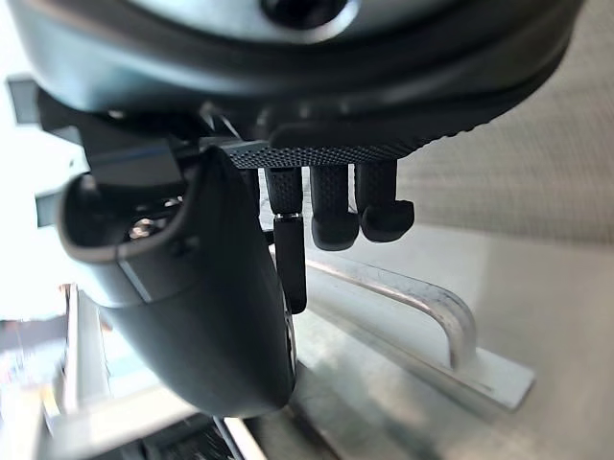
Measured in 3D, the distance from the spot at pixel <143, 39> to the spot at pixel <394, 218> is 109mm.
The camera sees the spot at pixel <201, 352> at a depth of 62mm.
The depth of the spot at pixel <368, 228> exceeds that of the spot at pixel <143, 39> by 92mm.
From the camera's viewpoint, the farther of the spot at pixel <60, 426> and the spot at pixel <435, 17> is the spot at pixel <60, 426>.
